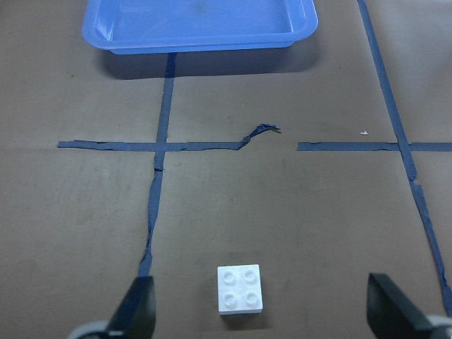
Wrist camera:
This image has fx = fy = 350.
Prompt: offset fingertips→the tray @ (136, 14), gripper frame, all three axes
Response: Move the gripper 137 mm left, 215 mm up and 309 mm forward.

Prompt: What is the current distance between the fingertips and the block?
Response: About 105 mm.

